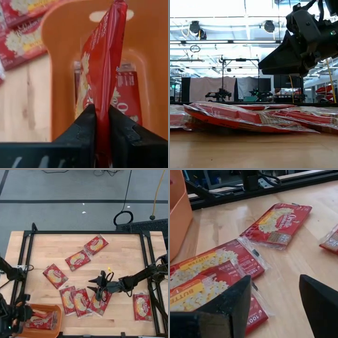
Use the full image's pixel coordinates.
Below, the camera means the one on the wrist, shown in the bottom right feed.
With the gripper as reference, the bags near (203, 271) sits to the left.
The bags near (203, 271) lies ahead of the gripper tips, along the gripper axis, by 0.112m.
